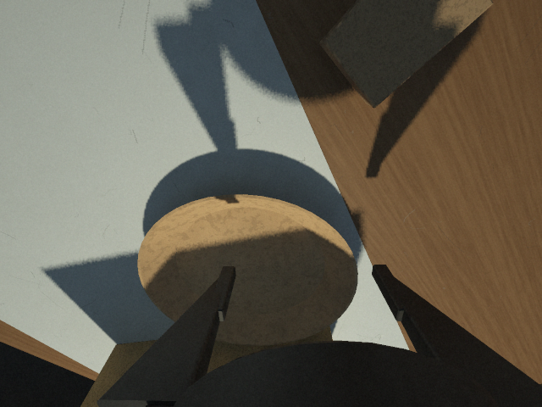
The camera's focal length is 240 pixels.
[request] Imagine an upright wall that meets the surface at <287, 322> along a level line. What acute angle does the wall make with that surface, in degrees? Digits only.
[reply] 46
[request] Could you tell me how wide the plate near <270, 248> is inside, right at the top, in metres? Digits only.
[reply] 0.150
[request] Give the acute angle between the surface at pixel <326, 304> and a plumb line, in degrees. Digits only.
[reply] 46
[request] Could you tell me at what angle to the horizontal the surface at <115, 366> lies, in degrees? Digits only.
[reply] 90
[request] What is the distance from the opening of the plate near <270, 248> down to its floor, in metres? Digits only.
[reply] 0.017
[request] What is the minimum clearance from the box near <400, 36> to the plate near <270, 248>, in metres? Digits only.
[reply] 0.060
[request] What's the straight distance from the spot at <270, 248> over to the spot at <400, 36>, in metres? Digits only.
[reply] 0.136
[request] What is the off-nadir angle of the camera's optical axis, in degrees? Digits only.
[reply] 32
